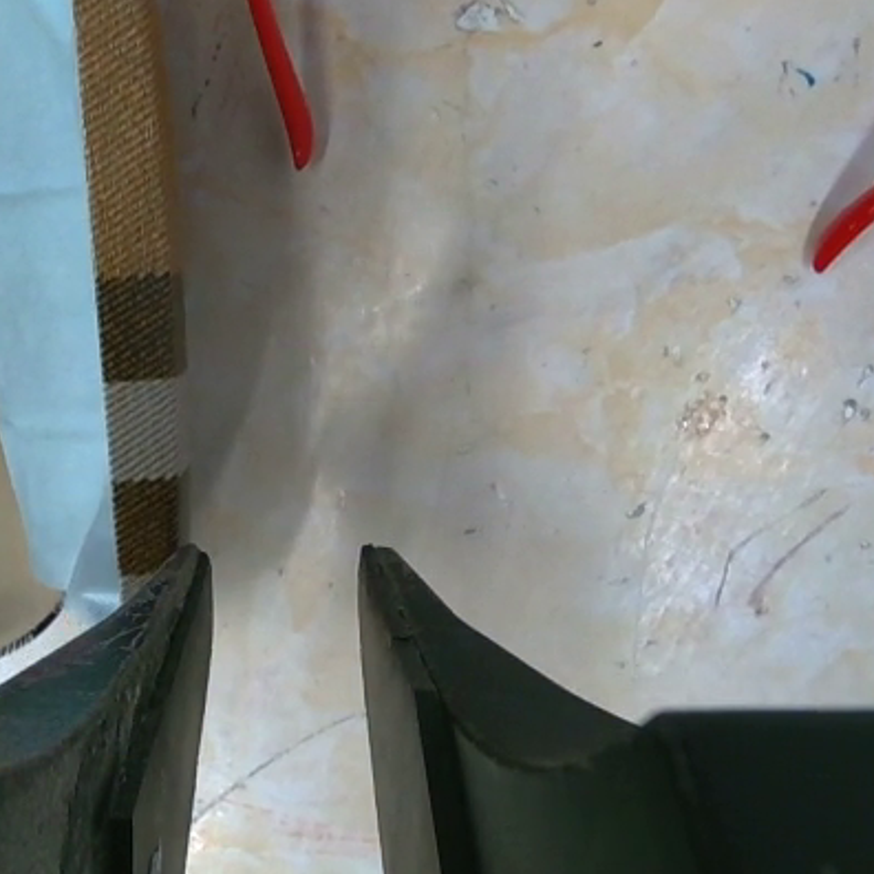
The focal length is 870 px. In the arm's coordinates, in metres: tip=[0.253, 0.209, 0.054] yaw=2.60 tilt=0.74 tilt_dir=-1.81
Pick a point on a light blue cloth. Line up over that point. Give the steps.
Light blue cloth: at (25, 133)
Going straight down, the gripper lands at: (341, 504)
Offset right in the picture ≈ -0.059 m
Offset up in the picture ≈ 0.075 m
Picture right, in the arm's axes = (cos(yaw), sin(yaw)) = (cos(2.60), sin(2.60)) = (-0.857, 0.516)
Picture up, in the arm's axes = (-sin(yaw), cos(yaw)) = (-0.516, -0.857)
Move = offset right × picture right + offset up × picture up = -0.059 × (-0.857, 0.516) + 0.075 × (-0.516, -0.857) = (0.012, -0.095) m
Goal = tip + move = (0.253, 0.209) + (0.012, -0.095) = (0.265, 0.114) m
Length of the move = √(0.012² + (-0.095)²) = 0.096 m
Already lined up (within 0.02 m)? 0.096 ≥ 0.02, so no
